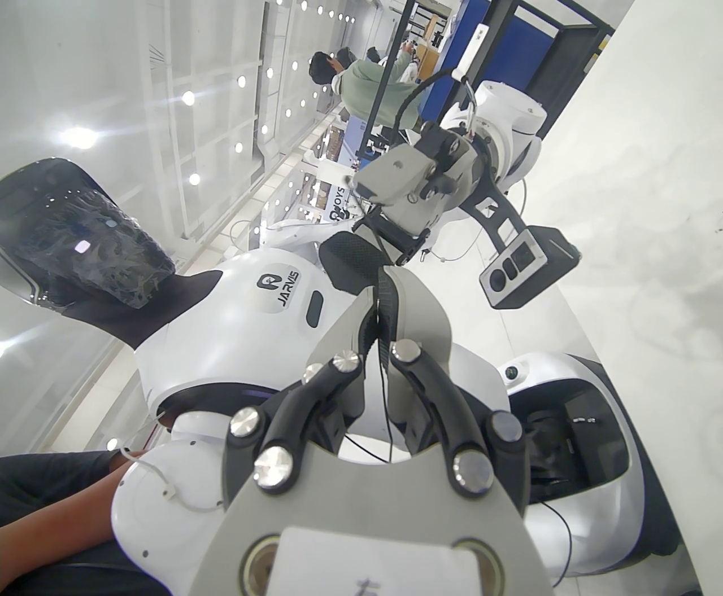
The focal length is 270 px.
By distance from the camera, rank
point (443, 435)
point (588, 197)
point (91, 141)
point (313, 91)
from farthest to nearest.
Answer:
point (313, 91) > point (91, 141) > point (588, 197) > point (443, 435)

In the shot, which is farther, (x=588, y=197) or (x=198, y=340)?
(x=588, y=197)

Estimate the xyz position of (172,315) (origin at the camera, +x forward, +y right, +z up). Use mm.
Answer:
(366, -267, -39)

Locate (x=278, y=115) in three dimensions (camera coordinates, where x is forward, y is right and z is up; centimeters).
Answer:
(587.8, -192.6, 384.4)

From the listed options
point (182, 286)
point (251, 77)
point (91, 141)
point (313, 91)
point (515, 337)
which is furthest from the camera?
point (313, 91)

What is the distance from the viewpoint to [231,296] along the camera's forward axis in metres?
0.373

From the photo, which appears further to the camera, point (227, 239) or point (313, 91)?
point (313, 91)

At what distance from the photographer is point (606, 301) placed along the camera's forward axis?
39.3 cm

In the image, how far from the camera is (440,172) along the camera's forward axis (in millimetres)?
178

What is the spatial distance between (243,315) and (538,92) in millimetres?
1604

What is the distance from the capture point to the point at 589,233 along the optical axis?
45.5 centimetres

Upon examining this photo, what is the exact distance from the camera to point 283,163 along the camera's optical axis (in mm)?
6548

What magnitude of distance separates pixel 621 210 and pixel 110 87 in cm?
435.9

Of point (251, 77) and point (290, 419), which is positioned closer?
point (290, 419)

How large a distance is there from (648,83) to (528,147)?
382mm

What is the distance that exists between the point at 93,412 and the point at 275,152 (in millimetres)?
5908

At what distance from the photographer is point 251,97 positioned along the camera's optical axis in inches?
195.32

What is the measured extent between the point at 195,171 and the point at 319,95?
4.175m

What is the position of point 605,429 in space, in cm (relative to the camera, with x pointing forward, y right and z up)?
(65.6, 61.1, -36.0)

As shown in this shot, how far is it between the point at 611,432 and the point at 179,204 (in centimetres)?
534.6

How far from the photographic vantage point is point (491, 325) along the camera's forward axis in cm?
152.0

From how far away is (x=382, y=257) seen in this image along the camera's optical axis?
7.79 inches

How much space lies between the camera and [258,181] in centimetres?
609.2
